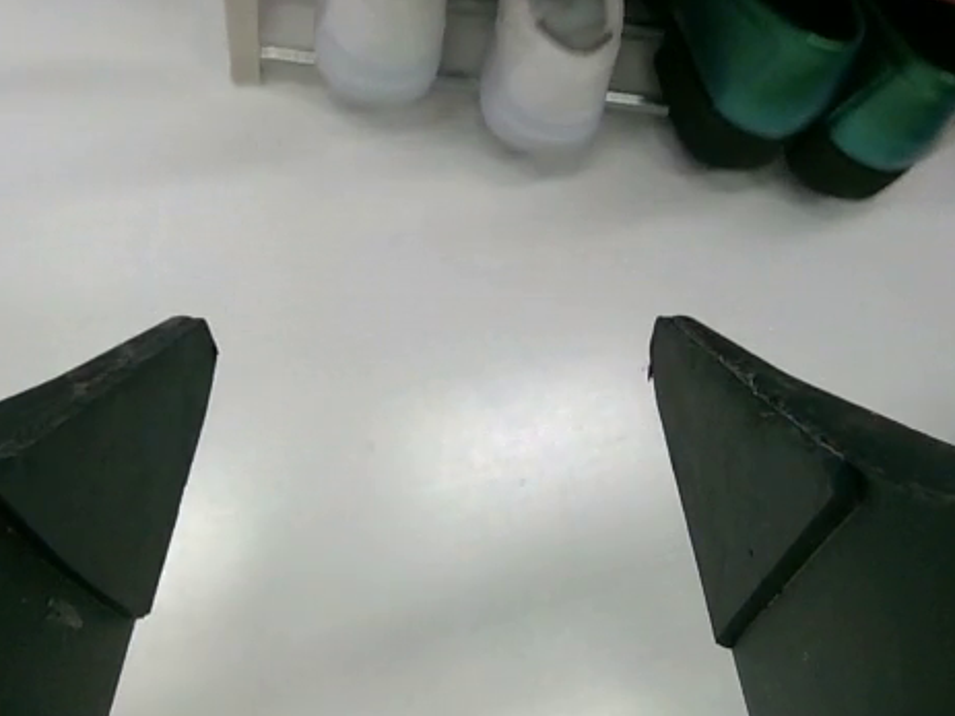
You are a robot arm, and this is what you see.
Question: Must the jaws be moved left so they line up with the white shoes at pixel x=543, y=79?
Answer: nope

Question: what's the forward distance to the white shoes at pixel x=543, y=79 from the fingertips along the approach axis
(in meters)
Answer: 0.241

